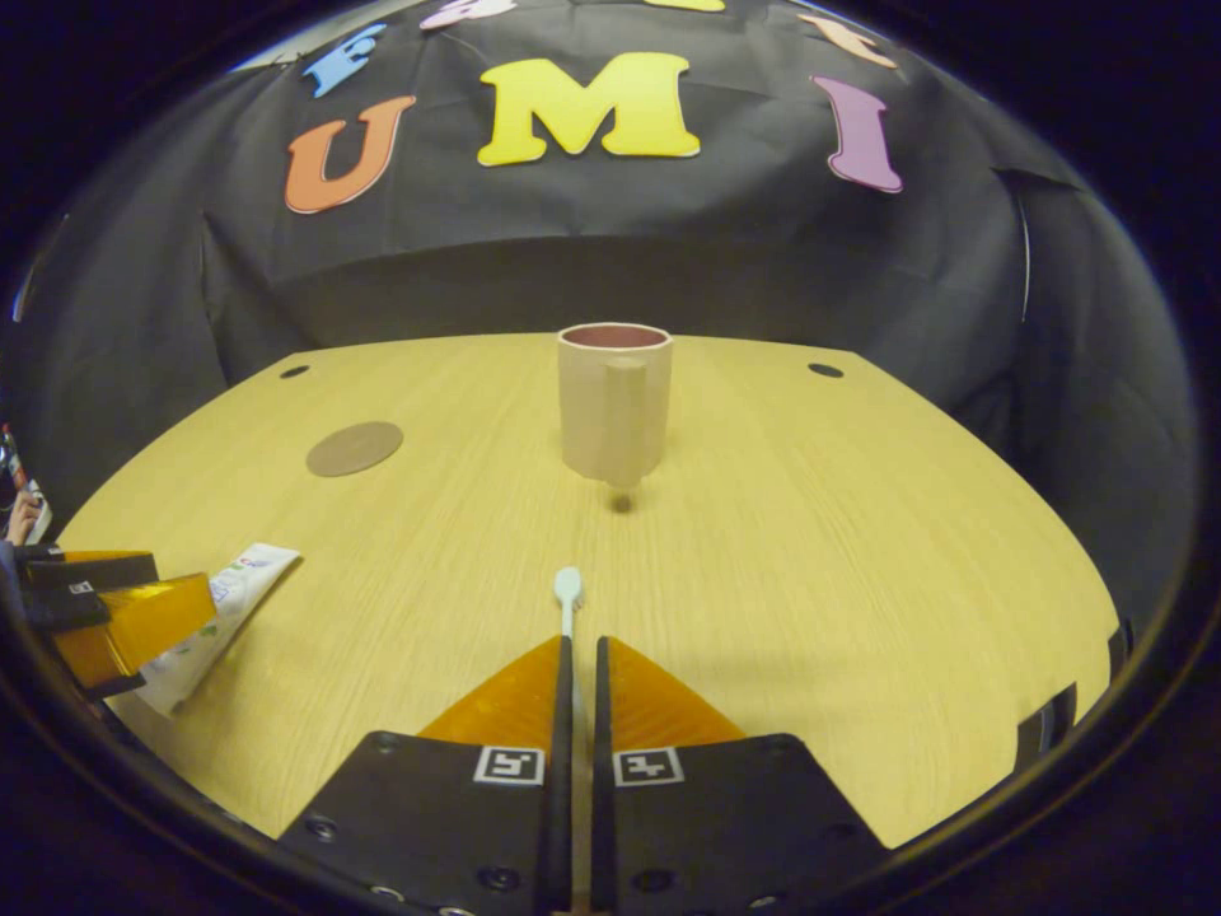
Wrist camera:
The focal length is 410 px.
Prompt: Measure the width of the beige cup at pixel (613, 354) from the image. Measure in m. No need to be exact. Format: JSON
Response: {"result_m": 0.07}

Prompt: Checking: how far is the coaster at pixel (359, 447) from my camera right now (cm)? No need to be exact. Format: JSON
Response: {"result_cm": 33}

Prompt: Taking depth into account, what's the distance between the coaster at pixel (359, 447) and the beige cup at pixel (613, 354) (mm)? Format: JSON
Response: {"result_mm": 253}

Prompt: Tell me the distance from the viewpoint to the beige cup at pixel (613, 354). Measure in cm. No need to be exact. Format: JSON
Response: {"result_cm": 22}

